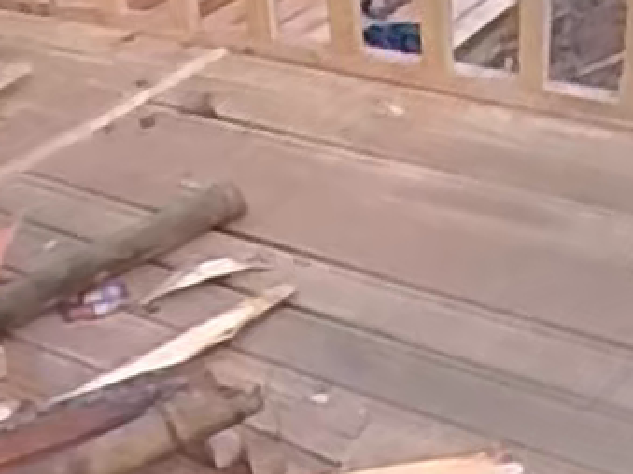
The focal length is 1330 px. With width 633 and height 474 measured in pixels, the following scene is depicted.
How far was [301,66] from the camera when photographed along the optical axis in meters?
2.754

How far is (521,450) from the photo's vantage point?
1832 mm

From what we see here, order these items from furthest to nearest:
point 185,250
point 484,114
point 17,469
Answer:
point 484,114 > point 185,250 > point 17,469

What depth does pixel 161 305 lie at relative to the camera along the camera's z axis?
219.8 centimetres

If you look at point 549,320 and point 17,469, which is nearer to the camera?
point 17,469

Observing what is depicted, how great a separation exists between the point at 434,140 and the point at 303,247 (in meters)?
0.358

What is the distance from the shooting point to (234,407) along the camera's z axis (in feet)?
5.837

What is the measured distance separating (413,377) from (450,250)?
30.8 cm

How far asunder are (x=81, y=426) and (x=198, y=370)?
0.259 m

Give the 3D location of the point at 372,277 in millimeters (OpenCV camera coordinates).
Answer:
(91, 66, 2194)

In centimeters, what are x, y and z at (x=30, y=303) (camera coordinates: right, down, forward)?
(-47.1, 10.9, 216.8)

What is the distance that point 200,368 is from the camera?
6.566 feet

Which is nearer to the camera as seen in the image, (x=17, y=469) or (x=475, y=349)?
(x=17, y=469)

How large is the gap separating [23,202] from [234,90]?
0.483 metres

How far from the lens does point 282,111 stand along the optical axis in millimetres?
2679

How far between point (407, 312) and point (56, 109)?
3.499 feet

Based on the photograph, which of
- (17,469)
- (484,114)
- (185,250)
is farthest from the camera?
(484,114)

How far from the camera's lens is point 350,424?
189.5 cm

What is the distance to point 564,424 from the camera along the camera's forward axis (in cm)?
189.6

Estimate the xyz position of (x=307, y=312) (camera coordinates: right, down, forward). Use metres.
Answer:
(-0.015, 0.120, 2.120)

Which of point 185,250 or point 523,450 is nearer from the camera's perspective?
point 523,450

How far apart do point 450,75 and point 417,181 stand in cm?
28.7

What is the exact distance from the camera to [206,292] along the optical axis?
2203 mm
